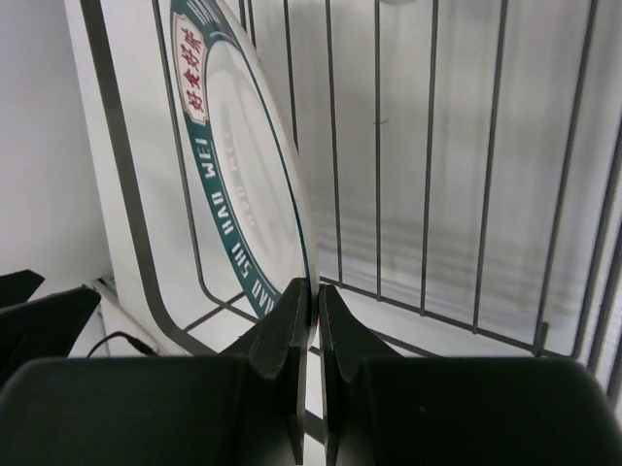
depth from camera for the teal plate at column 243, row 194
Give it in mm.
188 millimetres
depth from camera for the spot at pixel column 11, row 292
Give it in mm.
266 millimetres
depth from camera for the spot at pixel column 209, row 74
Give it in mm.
171 millimetres
